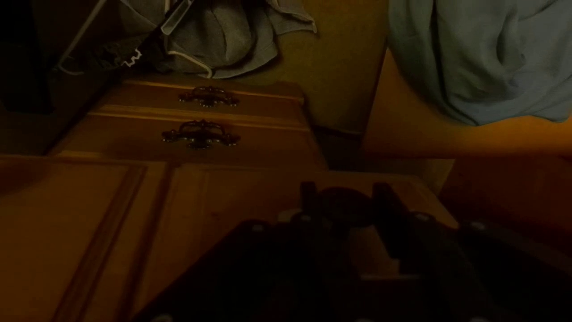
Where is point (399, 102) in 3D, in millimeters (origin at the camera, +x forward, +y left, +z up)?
(397, -134, 74)

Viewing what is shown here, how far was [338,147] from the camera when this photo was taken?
0.88 meters

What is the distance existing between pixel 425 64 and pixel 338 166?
59.1 centimetres

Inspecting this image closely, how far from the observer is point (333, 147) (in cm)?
87.8

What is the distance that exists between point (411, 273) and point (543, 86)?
37.9 centimetres

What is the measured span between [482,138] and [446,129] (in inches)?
2.53

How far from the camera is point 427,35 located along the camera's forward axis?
31.4cm

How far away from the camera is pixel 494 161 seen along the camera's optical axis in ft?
2.74

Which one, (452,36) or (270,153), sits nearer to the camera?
(452,36)

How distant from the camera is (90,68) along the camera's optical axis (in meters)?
0.68

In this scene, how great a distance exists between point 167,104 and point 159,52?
140 millimetres

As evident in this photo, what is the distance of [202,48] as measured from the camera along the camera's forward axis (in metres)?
0.62

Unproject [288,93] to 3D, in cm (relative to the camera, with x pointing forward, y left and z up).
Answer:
(71.9, -0.1, 15.3)

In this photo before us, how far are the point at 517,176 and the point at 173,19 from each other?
79.9 centimetres

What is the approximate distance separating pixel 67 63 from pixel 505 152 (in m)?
0.82

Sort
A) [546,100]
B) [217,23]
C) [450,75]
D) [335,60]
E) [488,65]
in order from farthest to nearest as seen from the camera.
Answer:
[335,60] > [217,23] > [546,100] > [450,75] > [488,65]

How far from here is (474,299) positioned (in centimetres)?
7.6

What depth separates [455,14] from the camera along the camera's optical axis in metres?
0.28

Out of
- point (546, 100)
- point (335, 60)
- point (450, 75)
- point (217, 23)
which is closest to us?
point (450, 75)

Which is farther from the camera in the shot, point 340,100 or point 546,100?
point 340,100

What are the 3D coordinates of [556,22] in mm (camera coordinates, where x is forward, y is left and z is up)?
(338, -276, 145)

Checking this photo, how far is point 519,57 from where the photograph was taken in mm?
293

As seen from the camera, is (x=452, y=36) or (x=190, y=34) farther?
(x=190, y=34)
